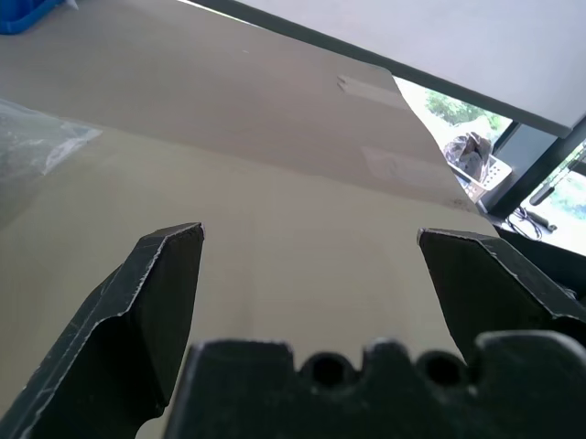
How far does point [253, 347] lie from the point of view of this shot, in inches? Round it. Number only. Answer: 2
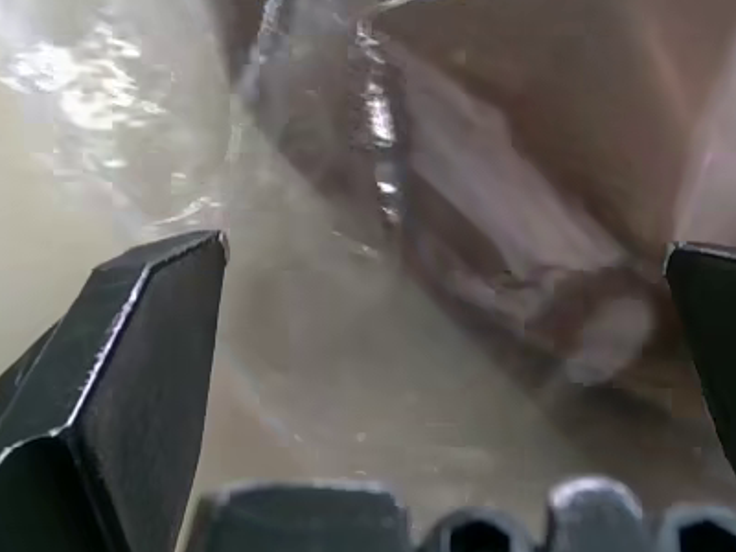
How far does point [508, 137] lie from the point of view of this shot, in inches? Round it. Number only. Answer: 4
